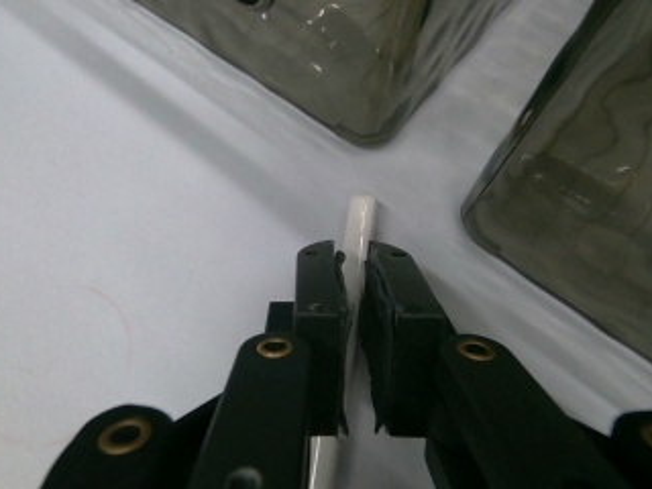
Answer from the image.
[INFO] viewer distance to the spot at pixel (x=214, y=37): 5.2 inches.
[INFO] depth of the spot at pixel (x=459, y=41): 5.0 inches.
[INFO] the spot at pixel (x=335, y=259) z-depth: 3.6 inches.
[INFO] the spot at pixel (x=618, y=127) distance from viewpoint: 2.8 inches.
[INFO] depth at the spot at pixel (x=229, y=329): 4.3 inches.
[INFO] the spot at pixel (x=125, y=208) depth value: 4.7 inches.
